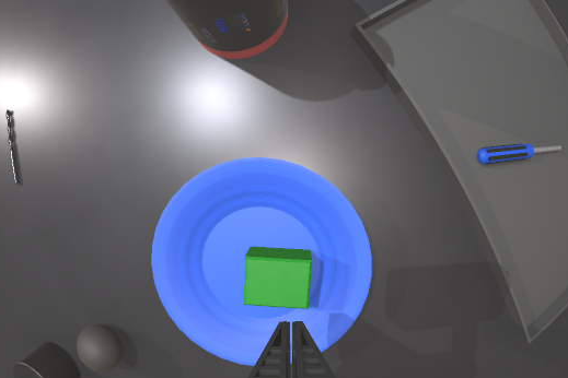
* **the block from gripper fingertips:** 5.9 cm
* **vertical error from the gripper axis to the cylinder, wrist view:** 10.2 cm down
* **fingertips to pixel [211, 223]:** 10.5 cm
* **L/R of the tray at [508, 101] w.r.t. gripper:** Right
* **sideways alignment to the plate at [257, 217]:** 2.1 cm left
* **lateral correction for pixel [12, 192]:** 25.1 cm left
